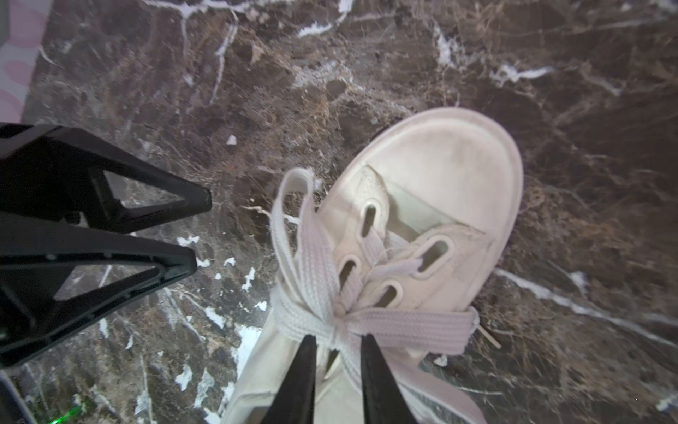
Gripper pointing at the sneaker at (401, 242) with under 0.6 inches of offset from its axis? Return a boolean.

False

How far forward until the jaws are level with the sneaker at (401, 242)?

41 millimeters

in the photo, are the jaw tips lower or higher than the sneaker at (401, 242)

Lower

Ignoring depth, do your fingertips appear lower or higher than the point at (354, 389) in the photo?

Higher

